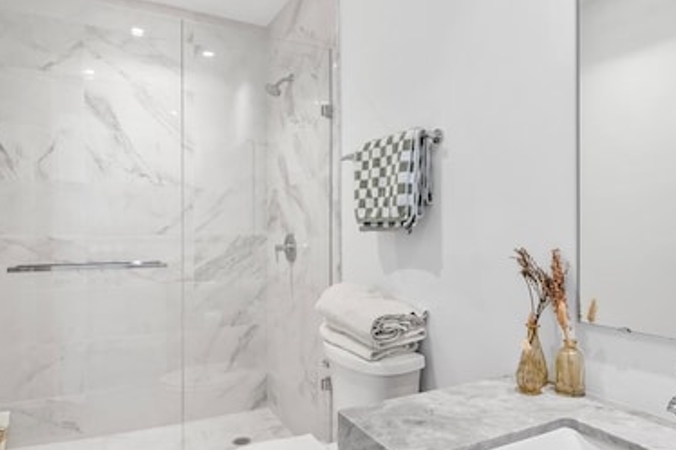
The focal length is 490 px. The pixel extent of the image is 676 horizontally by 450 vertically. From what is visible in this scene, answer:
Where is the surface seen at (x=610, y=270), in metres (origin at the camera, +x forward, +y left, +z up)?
(1.03, -0.58, -0.10)

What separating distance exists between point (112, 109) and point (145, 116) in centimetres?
15

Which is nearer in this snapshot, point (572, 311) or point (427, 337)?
point (572, 311)

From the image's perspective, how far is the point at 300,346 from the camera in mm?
2453

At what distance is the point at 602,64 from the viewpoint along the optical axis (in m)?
1.06

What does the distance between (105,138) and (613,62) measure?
7.38 feet

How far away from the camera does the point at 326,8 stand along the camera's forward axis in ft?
7.56

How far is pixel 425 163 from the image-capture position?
1.55 meters

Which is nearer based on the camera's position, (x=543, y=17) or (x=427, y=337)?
(x=543, y=17)

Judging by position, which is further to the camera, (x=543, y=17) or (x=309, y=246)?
(x=309, y=246)

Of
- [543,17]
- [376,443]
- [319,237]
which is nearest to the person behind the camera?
[376,443]

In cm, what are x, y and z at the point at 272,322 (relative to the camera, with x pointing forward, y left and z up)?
(266, 36, -54)

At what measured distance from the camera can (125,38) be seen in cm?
245

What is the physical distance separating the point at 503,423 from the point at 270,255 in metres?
1.86

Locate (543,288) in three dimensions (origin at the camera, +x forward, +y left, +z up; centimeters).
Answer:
(114, -48, -15)

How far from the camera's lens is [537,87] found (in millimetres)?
1204

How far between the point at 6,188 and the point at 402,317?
6.41 feet

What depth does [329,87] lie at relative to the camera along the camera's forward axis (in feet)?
7.43

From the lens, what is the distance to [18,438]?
7.56 feet

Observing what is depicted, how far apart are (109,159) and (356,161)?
4.47 ft

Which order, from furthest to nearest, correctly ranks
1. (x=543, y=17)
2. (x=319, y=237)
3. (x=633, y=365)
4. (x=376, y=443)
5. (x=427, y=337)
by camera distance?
(x=319, y=237), (x=427, y=337), (x=543, y=17), (x=633, y=365), (x=376, y=443)

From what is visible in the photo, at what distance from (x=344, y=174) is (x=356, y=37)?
0.57 metres

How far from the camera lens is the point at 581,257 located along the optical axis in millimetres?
1080
